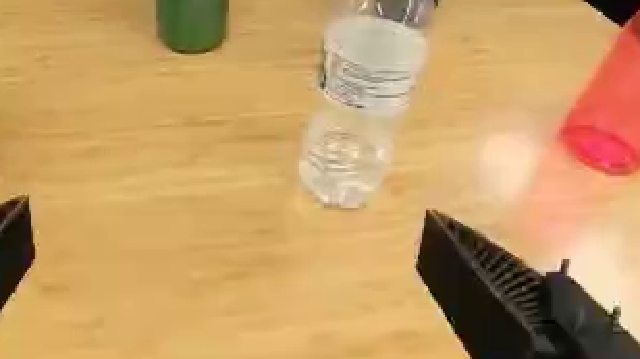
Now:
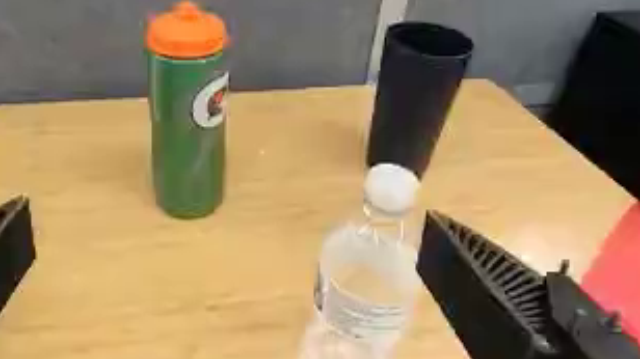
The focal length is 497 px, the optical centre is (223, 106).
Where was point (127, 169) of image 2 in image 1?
[129, 11]
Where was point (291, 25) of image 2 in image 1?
out of view
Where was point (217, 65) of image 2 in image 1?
out of view
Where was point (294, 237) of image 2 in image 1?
[296, 69]
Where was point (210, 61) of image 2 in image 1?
out of view
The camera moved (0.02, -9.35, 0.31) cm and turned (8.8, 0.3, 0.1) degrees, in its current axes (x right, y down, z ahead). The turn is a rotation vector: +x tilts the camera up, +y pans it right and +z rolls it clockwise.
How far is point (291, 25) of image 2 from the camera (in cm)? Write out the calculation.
Same point in image 1: out of view, so can't triangulate
Depth by eye ≈ 73.8 cm
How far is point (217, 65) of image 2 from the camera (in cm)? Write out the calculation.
Same point in image 1: out of view, so can't triangulate
Depth by eye ≈ 43.7 cm
